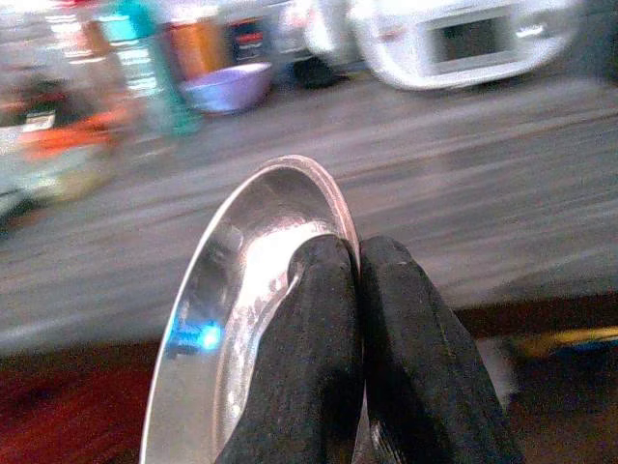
Tell me if the teal bottle at <146, 68> is beyond 200 mm from the camera.
Yes.

The spot at pixel <551, 60> — depth (millimeters)? Digits only.
537

Determine whether the spot at pixel <298, 231> or the spot at pixel <110, 183> is closer to the camera.
spot at pixel <298, 231>

